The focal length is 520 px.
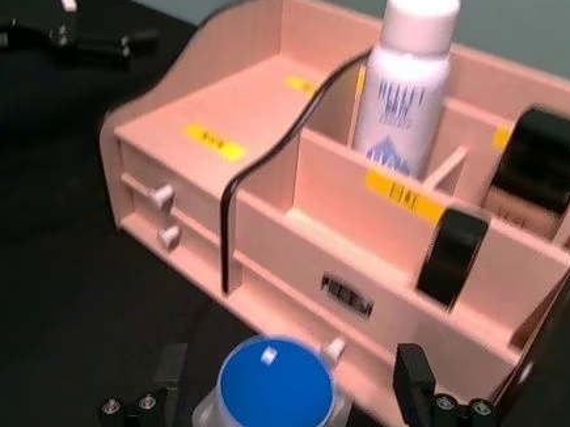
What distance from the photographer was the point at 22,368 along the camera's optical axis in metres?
0.291

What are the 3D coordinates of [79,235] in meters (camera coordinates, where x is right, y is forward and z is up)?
(-0.151, 0.374, -0.016)

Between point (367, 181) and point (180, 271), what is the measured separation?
0.477 feet

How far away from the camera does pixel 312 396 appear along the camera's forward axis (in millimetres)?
234

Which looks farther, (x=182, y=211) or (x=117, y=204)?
(x=117, y=204)

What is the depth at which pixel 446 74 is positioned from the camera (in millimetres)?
262

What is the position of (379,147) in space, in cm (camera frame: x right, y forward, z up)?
(5.2, 28.7, 3.7)

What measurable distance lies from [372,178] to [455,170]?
55mm

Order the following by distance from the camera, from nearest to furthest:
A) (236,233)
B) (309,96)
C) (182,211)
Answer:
(236,233) < (182,211) < (309,96)

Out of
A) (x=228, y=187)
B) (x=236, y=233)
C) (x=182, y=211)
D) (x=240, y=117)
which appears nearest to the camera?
(x=228, y=187)

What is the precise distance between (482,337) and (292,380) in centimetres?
8.5

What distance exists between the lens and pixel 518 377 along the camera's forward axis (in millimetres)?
207

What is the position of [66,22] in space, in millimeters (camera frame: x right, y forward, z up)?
(-153, 349, 133)

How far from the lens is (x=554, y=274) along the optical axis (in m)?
0.246

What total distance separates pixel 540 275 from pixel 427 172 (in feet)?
0.339

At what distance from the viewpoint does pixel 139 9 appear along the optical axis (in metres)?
0.721

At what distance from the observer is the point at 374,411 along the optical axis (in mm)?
285

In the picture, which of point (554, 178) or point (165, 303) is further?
point (165, 303)

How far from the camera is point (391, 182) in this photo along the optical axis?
281 mm

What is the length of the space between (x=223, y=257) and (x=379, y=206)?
0.097 metres

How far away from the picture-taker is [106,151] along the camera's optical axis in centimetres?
33.7

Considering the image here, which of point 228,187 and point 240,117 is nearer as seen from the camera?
point 228,187

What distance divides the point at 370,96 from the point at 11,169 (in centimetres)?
31.7
